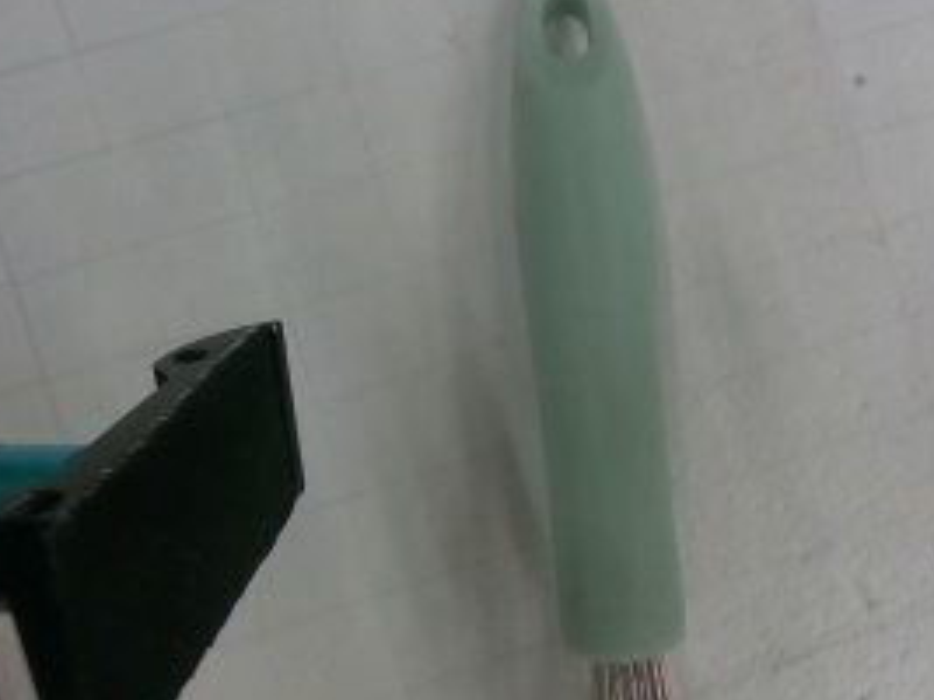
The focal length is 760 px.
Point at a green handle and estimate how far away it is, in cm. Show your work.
Location: (582, 155)
Edges: (526, 307), (655, 298)
Apparent span = √((655 - 526)² + (307 - 298)²) = 129 px
Real span ≈ 2.5 cm
Distance = focal length × real span / apparent span = 760 × 2.5 / 129 = 14.7 cm
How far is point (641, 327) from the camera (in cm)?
14.5
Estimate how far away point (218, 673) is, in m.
0.143
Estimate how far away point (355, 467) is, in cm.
14.6
